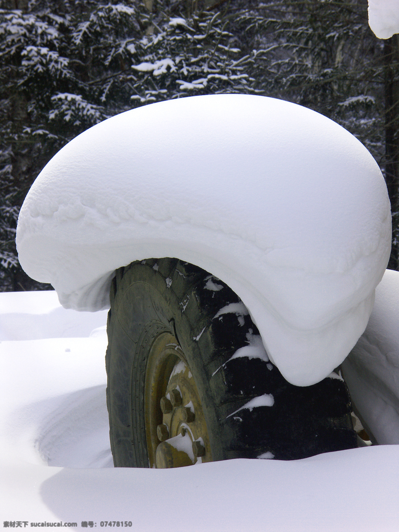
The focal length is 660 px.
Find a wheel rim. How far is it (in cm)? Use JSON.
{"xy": [173, 409], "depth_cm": 227.1}
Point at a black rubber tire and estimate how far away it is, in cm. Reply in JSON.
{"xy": [212, 371], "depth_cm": 188.3}
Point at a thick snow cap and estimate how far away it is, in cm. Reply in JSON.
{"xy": [221, 217], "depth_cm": 169.8}
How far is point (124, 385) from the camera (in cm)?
243.2
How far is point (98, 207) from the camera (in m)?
1.82
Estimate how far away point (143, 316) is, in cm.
221.7
